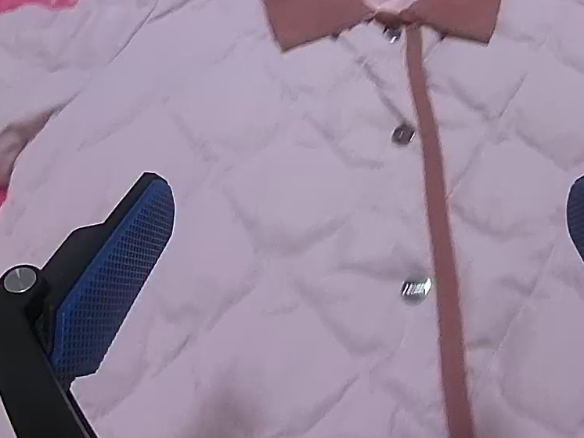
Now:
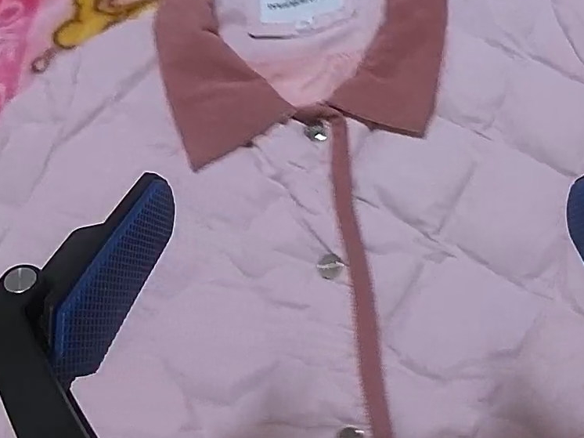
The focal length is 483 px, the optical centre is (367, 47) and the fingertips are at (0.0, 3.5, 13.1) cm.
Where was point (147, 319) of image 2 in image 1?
[223, 175]
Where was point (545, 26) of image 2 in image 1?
out of view
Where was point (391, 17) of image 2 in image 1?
out of view
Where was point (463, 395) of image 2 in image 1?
[523, 247]
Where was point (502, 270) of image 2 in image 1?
[552, 155]
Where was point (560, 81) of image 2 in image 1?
out of view
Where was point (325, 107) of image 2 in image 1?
[403, 14]
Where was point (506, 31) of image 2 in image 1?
out of view
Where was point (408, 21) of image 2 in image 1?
out of view
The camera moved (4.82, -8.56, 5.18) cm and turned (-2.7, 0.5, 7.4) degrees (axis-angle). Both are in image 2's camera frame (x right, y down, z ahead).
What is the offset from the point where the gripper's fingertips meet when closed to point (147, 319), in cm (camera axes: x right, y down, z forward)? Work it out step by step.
Match in image 1: (223, 175)
Lens distortion: too large to triangulate
Estimated depth ≈ 22.6 cm
Right of the camera ≈ -12.8 cm
Down from the camera ≈ 15.8 cm
From the fingertips = (right, down, depth) - fingertips = (-12.8, 15.8, 22.6) - (0.0, 3.5, 13.1) = (-12.8, 12.3, 9.5) cm
Between the fingers? no
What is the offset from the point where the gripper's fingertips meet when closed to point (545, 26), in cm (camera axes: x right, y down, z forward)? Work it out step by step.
Match in image 1: out of view, so can't triangulate
Estimated depth ≈ 34.1 cm
Right of the camera ≈ 13.2 cm
Down from the camera ≈ -1.6 cm
From the fingertips = (right, down, depth) - fingertips = (13.2, -1.6, 34.1) - (0.0, 3.5, 13.1) = (13.2, -5.1, 21.0) cm
Between the fingers? no
